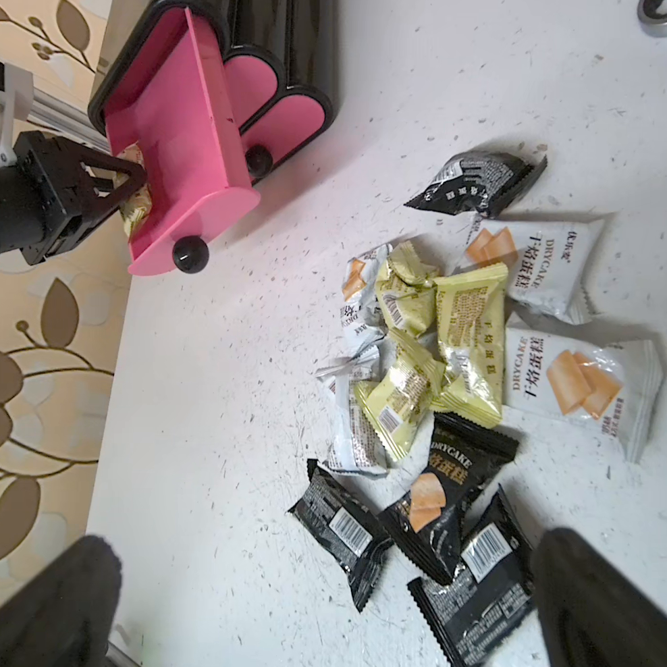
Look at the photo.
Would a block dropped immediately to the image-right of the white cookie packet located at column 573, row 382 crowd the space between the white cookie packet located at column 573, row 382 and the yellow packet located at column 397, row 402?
No

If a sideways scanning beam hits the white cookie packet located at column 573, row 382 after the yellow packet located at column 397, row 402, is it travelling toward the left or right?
Right

